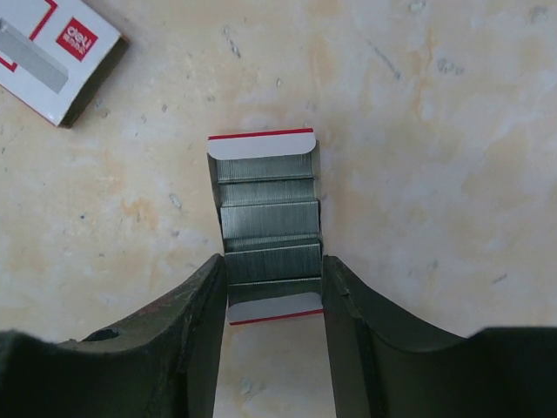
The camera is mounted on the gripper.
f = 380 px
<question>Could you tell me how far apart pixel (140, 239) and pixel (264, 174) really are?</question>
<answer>About 5.7 centimeters apart.</answer>
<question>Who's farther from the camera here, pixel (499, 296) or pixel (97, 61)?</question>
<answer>Looks like pixel (499, 296).</answer>
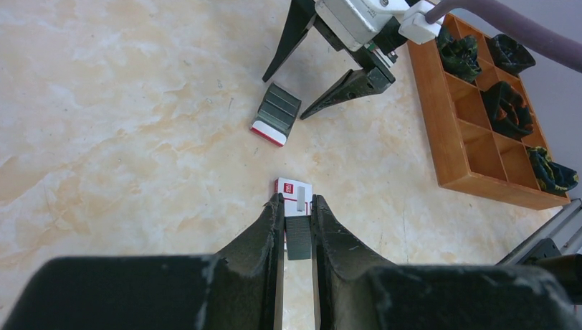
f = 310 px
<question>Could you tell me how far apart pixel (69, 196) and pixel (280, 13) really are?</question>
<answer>About 32.9 centimeters apart.</answer>
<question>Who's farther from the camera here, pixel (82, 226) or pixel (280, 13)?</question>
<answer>Looks like pixel (280, 13).</answer>
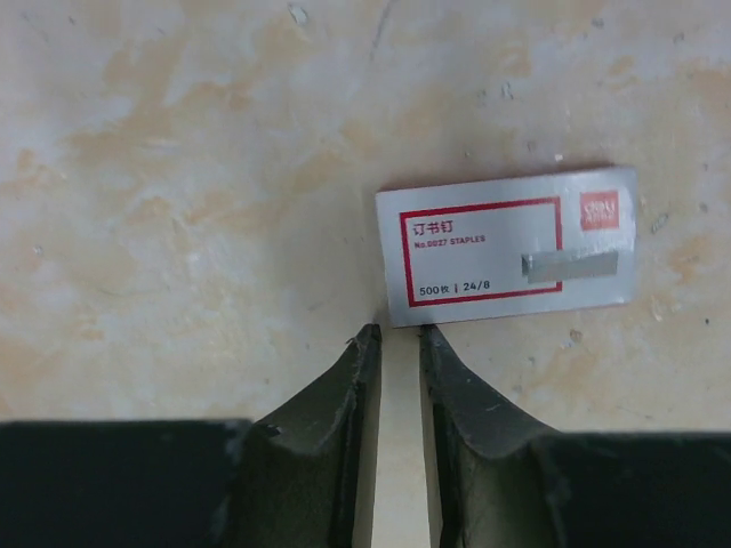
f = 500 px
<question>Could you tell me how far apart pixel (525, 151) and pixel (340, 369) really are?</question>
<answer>About 7.9 centimeters apart.</answer>
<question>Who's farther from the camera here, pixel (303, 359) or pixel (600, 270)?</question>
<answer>Looks like pixel (303, 359).</answer>
